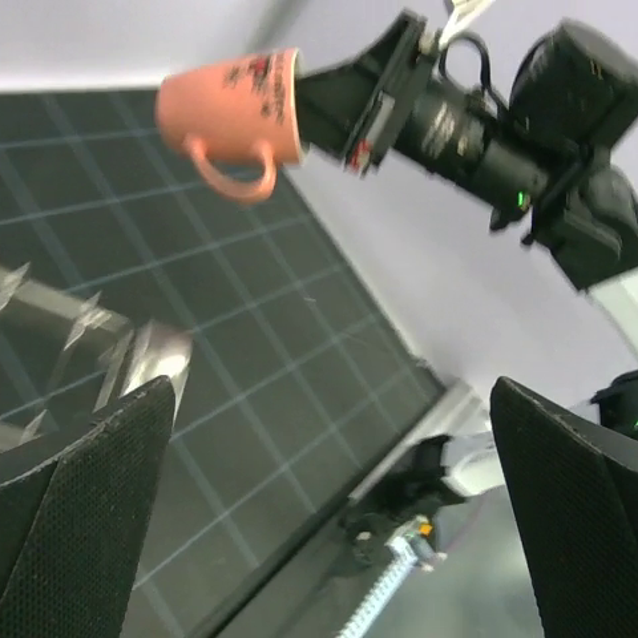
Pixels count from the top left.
Lateral offset, tool tip to the handle seen at <254, 192>? I need it in cm. Answer: left by 5.0 cm
Report fingertip-to-mug seen at <225, 112> range. I need it in cm. Answer: 22.6 cm
Let me know the depth of the handle seen at <254, 192>. I need it in cm. Answer: 32.1 cm
